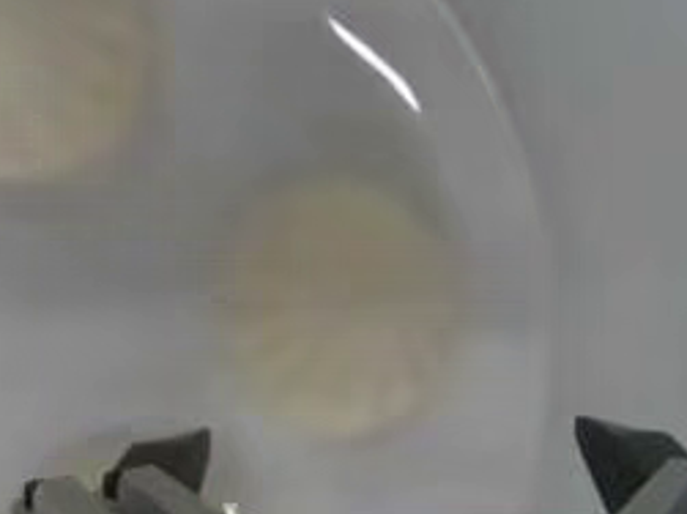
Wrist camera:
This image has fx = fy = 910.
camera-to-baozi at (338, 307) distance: 11.9 in
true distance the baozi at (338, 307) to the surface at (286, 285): 0.8 in
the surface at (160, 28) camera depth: 11.0 in
